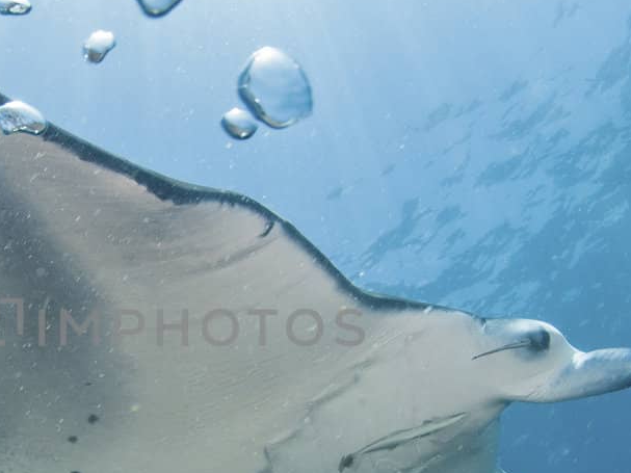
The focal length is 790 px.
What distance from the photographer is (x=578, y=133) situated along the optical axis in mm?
16854

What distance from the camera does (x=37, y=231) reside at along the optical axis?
2294 millimetres

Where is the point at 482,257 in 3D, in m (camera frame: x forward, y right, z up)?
(18.43, 3.42, -0.53)

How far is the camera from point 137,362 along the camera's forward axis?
2.69m

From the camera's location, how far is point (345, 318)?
2.64m

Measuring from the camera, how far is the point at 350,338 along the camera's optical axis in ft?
8.96

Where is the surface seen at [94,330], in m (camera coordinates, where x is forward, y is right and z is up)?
(2.57, -0.74, -0.31)

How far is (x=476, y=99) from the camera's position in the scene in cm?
1518

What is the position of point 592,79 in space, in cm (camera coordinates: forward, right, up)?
(1610, 469, 269)

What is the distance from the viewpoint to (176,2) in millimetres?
3839

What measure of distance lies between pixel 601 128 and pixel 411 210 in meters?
3.80

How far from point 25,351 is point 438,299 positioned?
54.0ft

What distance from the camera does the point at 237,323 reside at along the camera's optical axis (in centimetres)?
264

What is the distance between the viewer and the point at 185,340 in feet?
8.76
